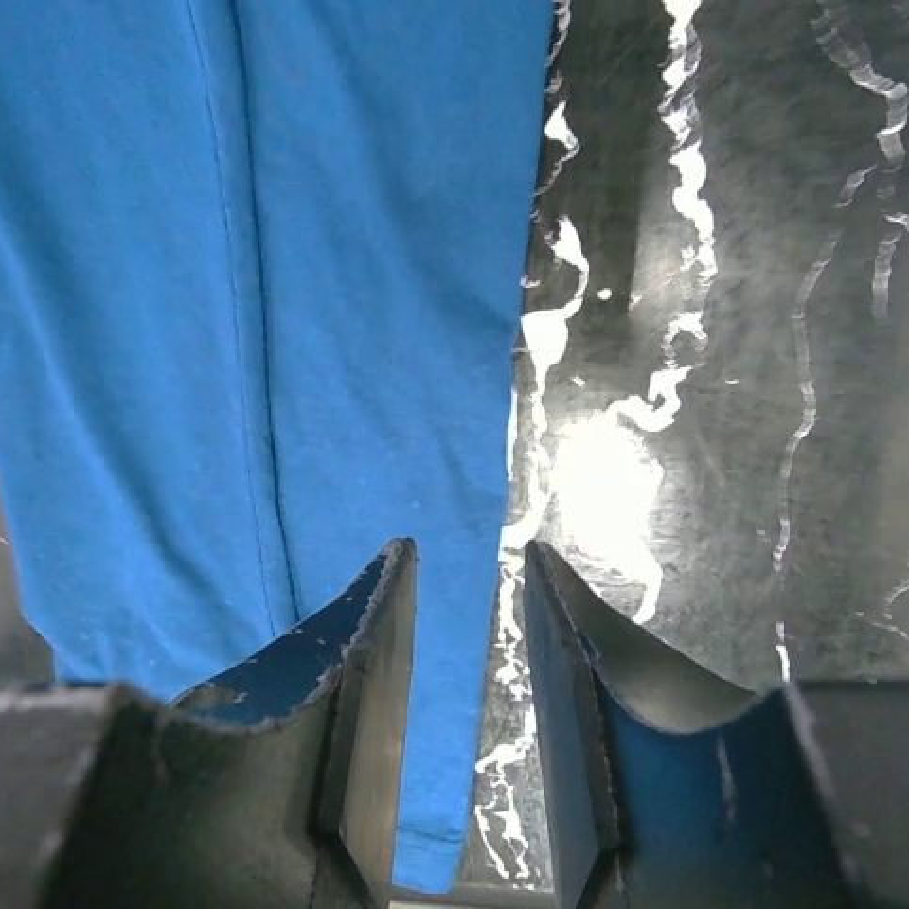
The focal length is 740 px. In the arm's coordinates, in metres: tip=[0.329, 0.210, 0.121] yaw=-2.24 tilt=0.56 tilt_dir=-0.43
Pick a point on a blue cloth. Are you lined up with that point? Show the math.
Blue cloth: pixel (233, 218)
Where the gripper would land: (518, 416)
Gap right in the picture ~ -0.089 m
Gap up in the picture ~ 0.065 m
Picture right, in the arm's axes = (cos(yaw), sin(yaw)) = (cos(-2.24), sin(-2.24)) = (-0.620, -0.784)
Picture up, in the arm's axes = (-sin(yaw), cos(yaw)) = (0.784, -0.620)
Move = gap right * picture right + gap up * picture up = -0.089 * (-0.620, -0.784) + 0.065 * (0.784, -0.620) = (0.106, 0.029) m
Goal = tip + move = (0.329, 0.210) + (0.106, 0.029) = (0.435, 0.239) m
Length of the move = sqrt(0.106**2 + 0.029**2) = 0.110 m
Lined up (within 0.02 m)? 0.110 >= 0.02, so no
